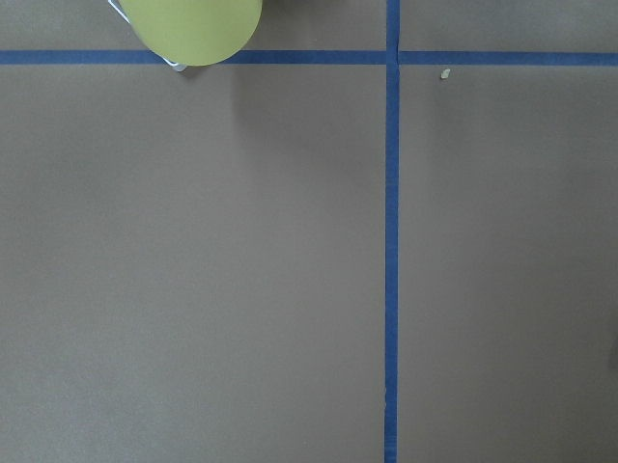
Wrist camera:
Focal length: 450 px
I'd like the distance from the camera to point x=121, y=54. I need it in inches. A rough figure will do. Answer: 13
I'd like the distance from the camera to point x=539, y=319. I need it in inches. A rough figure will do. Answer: 14
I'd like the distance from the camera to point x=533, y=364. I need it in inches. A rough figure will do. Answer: 14
